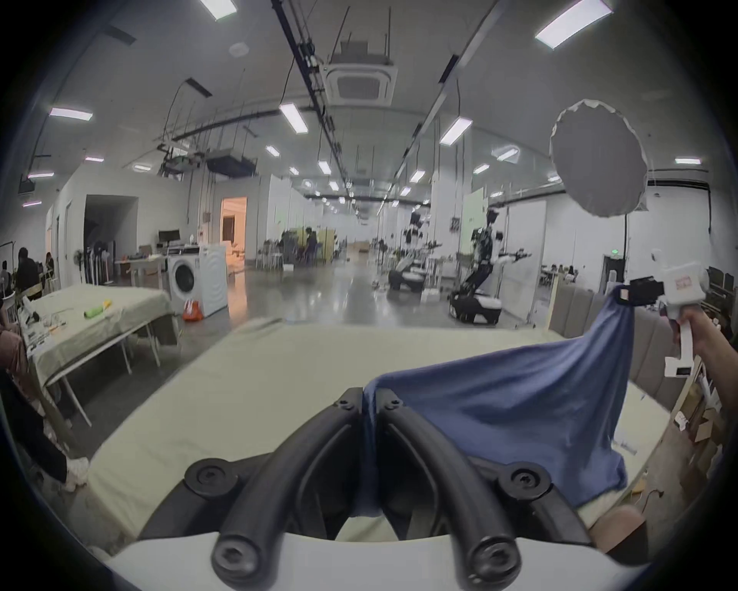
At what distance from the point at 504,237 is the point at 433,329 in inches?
124.35

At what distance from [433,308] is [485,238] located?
133.8 cm

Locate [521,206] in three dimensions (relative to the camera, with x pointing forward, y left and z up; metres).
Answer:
(2.746, -2.431, 1.437)

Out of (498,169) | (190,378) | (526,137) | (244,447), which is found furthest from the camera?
(498,169)

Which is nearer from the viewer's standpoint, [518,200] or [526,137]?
[526,137]

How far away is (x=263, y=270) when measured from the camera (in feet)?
19.329

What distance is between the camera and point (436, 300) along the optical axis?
12.223 feet

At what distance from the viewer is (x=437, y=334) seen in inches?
43.78

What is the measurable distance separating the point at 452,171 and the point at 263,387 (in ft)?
23.197

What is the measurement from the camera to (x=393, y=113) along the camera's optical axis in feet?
17.565

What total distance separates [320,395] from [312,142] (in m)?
8.911

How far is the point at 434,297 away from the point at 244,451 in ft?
11.809

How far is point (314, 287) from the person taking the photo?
4323mm

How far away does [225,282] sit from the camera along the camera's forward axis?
252.6cm

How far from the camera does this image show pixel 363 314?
2921mm

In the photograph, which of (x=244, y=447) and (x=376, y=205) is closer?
(x=244, y=447)

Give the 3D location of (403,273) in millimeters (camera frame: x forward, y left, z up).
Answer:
(4309, -686, 461)

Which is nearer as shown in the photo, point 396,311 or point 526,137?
point 396,311

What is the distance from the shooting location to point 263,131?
5.971 meters

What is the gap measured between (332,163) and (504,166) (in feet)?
23.444

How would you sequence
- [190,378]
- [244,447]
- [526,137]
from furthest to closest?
[526,137] → [190,378] → [244,447]

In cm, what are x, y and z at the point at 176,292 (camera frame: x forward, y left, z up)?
(197.0, 232.4, 4.7)

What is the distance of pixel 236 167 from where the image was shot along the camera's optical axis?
5.262 meters
